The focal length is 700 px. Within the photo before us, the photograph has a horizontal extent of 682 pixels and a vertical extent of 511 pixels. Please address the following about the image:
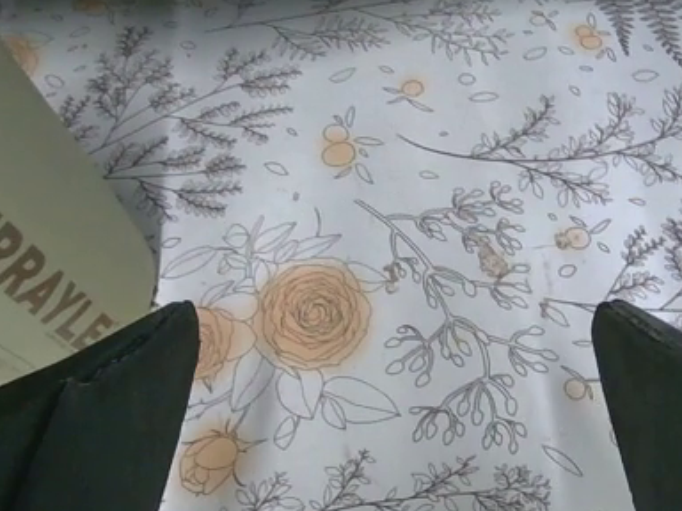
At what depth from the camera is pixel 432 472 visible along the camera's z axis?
21.2 centimetres

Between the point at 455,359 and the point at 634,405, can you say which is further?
the point at 455,359

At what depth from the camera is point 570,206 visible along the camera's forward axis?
0.811 ft

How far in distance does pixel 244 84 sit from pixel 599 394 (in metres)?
0.181

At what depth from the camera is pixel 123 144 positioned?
279 mm

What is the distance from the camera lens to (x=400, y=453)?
216 mm

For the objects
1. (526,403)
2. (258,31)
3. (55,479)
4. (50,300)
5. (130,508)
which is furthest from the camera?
(258,31)

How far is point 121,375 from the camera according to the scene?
113mm

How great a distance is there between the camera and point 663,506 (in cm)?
11.0

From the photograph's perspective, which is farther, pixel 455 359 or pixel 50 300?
pixel 455 359

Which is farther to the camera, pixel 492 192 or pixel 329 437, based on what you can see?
pixel 492 192

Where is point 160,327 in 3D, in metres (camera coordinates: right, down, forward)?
(-0.033, 0.013, 0.131)

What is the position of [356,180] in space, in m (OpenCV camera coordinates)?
(0.006, -0.028, 0.261)

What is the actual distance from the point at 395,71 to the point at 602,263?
0.375ft

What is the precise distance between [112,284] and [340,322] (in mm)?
73

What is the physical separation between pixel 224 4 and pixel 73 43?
67 mm

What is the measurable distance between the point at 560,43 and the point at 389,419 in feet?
0.561

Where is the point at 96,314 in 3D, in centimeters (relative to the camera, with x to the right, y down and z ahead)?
(-7.4, 1.8, 21.8)

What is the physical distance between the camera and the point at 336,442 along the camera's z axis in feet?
0.719

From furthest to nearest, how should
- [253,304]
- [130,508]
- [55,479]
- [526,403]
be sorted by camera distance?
1. [253,304]
2. [526,403]
3. [130,508]
4. [55,479]

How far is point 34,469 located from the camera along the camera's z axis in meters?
0.088

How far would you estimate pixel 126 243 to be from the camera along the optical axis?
228mm

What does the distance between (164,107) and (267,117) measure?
0.043 m
